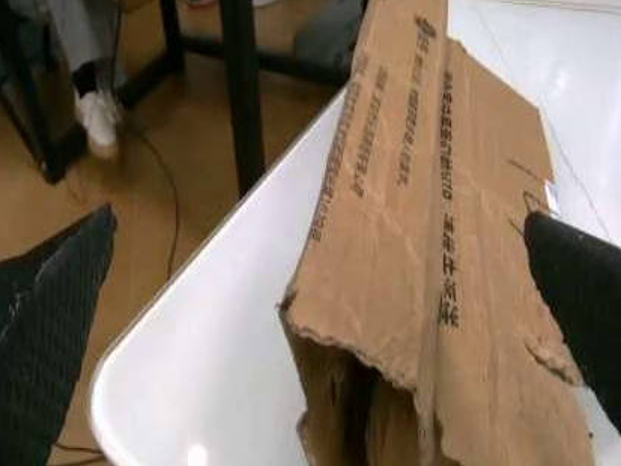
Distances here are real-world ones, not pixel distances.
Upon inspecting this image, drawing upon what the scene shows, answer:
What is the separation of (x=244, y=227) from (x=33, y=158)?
1682 millimetres

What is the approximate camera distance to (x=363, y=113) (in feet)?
0.501

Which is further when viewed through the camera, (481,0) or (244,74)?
(244,74)

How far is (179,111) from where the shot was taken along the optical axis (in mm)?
1892

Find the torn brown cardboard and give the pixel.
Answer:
(438, 287)

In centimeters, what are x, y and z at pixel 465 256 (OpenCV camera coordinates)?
(4.8, 0.5, 15.6)

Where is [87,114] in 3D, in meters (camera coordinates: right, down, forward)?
(-0.713, -0.285, 1.498)

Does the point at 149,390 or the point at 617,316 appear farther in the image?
the point at 149,390

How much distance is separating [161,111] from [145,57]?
387 mm

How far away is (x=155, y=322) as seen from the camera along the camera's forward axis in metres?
0.202

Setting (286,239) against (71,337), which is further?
(286,239)

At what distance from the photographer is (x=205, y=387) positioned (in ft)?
0.595

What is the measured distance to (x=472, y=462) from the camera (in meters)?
0.114

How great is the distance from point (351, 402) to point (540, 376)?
53mm

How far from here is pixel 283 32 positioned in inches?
90.62

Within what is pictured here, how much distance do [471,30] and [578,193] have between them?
150mm

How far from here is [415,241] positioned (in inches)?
5.10

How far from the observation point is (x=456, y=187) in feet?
0.578
